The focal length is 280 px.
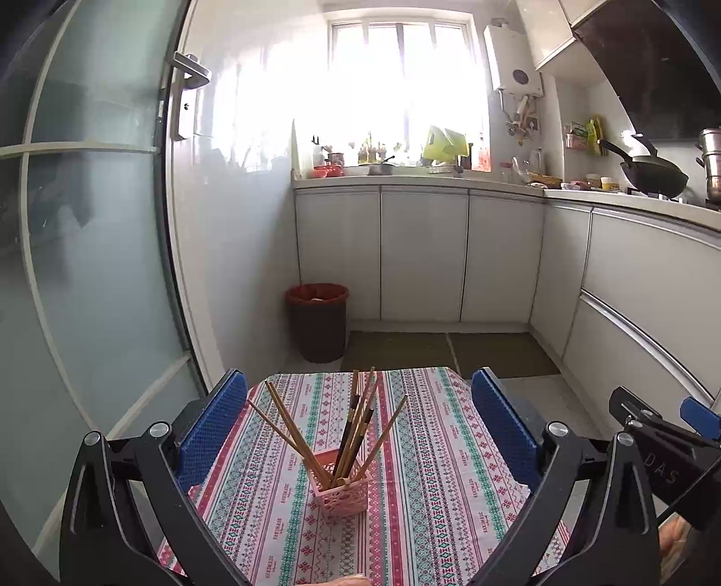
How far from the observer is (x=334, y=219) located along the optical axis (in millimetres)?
1218

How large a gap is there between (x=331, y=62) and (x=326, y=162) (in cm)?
83.7

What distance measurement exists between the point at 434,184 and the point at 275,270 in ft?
2.50

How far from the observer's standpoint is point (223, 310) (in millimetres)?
710

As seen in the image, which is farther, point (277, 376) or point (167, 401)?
point (277, 376)

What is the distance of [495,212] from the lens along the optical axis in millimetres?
1108

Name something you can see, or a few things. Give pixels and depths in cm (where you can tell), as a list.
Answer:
- frosted glass door (99,271)
- pink lattice basket (345,494): 28.9 cm
- wok (654,174)
- red liner (299,296)

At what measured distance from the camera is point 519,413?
7.4cm

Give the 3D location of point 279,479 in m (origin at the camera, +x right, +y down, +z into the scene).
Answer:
(-0.137, 0.311, 0.376)

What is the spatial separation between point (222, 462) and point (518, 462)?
514 millimetres

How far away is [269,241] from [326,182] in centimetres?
39.1

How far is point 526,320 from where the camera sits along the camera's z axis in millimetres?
1266

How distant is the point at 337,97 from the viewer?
1543mm

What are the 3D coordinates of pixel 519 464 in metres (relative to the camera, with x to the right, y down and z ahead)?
(0.050, 0.053, 0.065)

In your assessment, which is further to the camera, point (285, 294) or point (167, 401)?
point (285, 294)

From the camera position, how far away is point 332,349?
1179 millimetres

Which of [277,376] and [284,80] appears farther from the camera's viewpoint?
[284,80]

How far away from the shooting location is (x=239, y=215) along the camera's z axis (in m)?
0.77
